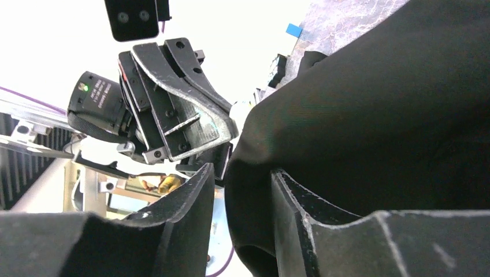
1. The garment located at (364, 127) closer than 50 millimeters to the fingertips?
no
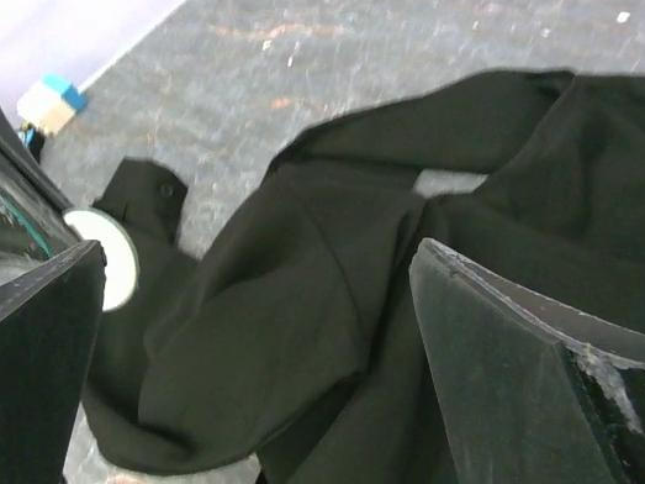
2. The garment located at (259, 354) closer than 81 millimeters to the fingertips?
no
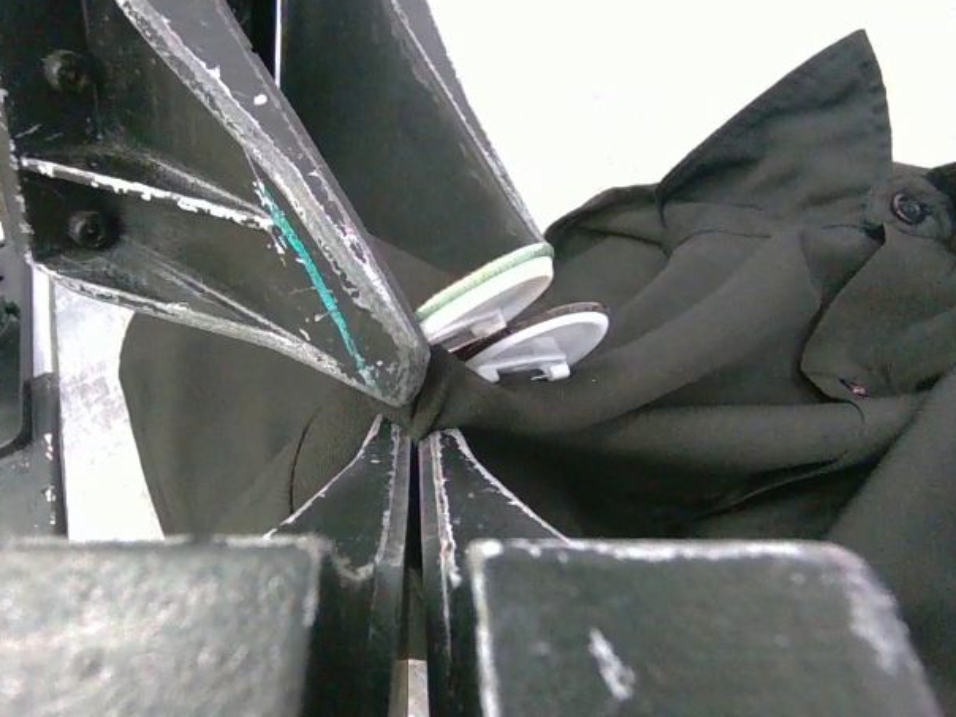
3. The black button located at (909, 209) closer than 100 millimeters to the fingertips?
no
